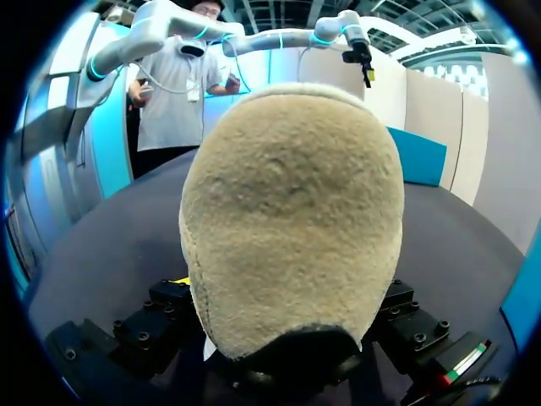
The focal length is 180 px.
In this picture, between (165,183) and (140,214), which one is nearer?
(140,214)

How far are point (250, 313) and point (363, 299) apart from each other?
0.03 metres

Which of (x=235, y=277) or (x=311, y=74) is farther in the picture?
(x=311, y=74)

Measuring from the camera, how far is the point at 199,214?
0.154ft

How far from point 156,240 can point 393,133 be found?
0.51 m

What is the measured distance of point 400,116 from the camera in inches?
62.27

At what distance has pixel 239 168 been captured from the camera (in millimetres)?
43

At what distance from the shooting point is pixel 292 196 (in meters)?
0.04

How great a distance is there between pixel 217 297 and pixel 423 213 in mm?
346

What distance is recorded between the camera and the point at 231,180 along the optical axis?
44 mm

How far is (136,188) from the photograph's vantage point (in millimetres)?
315

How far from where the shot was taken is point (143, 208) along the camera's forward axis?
232 millimetres

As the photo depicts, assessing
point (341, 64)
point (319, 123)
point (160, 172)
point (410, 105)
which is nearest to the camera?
point (319, 123)

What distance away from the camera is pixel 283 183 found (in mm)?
42

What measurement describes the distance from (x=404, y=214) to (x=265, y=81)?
1.73m

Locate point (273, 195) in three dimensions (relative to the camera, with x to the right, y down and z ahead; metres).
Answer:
(-0.002, -0.003, 0.043)

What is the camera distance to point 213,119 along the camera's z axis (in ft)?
5.42

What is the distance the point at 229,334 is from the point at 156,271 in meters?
0.14

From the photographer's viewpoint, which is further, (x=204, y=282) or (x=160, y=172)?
(x=160, y=172)

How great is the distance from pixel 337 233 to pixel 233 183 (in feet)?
0.10

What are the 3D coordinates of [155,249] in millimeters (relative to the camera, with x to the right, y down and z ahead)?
(-139, 44, 155)

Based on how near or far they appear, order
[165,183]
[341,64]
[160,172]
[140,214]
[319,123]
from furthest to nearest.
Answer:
[341,64]
[160,172]
[165,183]
[140,214]
[319,123]

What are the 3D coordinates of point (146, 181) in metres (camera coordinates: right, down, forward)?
(-0.345, -0.069, 0.355)
